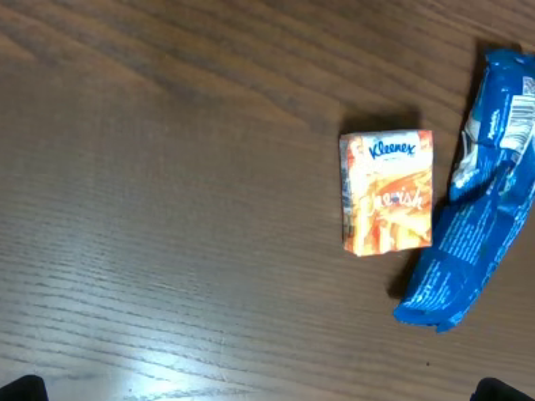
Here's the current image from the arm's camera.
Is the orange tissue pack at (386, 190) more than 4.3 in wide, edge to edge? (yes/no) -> No
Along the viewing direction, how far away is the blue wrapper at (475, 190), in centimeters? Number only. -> 28.7
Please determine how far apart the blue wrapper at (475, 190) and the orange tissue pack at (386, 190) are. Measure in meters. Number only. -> 0.069
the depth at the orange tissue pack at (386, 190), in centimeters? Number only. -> 26.5
